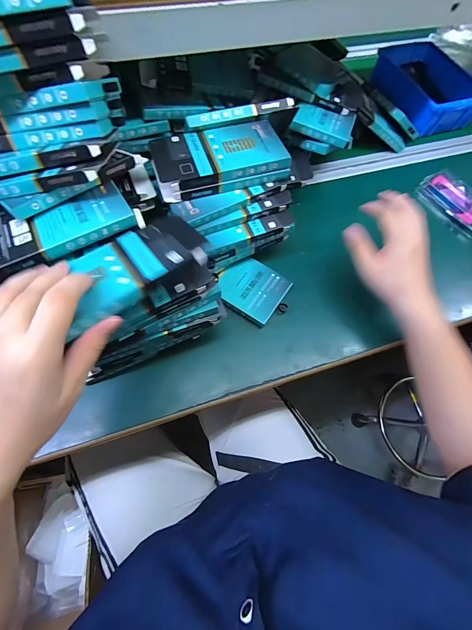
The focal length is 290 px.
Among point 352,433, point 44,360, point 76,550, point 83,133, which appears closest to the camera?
point 44,360

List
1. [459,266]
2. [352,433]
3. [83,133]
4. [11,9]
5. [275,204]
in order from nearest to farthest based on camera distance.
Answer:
[11,9] → [83,133] → [275,204] → [459,266] → [352,433]

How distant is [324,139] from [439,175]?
0.758 feet

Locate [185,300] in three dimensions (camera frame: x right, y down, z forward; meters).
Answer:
(-0.047, -0.014, 0.270)

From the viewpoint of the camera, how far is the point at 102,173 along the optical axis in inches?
11.91

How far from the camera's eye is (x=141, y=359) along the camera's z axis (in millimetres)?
340

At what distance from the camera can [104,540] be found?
1.496 feet

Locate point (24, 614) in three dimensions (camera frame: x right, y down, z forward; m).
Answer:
(-0.488, 0.691, 0.668)

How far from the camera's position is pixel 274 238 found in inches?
14.95

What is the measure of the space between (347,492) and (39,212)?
1.260 feet

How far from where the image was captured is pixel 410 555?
0.599 ft

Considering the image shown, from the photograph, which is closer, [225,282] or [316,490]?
[316,490]

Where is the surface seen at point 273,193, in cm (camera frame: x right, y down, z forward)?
(4.6, -15.0, 35.7)

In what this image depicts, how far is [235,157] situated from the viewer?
330 millimetres

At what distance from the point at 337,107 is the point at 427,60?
367 millimetres

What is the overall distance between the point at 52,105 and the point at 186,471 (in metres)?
0.557

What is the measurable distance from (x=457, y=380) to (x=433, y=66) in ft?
2.153

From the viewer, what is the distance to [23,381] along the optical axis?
0.173 m

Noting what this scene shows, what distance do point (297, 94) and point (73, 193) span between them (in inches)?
13.57

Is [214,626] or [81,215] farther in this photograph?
[81,215]

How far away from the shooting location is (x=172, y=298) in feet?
0.847

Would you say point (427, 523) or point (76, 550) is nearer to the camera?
point (427, 523)

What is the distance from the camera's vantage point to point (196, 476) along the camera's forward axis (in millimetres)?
542
